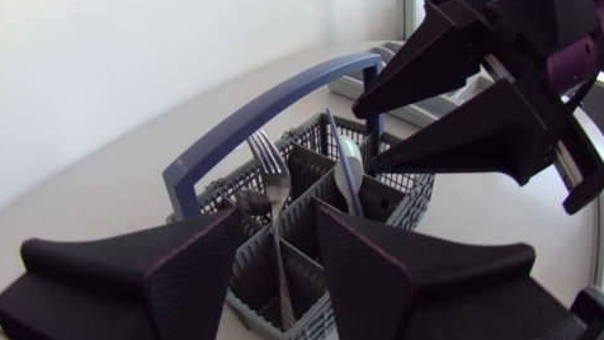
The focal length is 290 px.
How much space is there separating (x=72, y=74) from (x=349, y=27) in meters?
0.97

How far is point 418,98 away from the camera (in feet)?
0.51

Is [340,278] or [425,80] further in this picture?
[425,80]

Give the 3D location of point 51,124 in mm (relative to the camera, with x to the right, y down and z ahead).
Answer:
(-544, -82, 446)

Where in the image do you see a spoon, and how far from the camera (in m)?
(348, 173), 0.249 m

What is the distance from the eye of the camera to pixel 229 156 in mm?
489

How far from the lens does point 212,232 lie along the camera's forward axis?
84 mm

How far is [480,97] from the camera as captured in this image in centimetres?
10.2

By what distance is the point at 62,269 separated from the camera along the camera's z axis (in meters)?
0.04

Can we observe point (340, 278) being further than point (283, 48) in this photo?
No

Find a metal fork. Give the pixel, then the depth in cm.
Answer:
[267,157], 20.5 cm

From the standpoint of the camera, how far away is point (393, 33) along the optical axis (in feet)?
4.24

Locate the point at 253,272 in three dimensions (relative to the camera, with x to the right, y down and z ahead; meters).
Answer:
(-0.038, 0.083, 0.220)

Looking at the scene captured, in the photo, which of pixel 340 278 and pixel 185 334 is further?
pixel 340 278

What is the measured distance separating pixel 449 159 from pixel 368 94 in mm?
61

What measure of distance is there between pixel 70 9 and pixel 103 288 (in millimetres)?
650

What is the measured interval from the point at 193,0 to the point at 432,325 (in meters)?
0.74

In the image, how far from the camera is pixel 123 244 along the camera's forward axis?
54 mm

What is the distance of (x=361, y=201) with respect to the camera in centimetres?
26.6
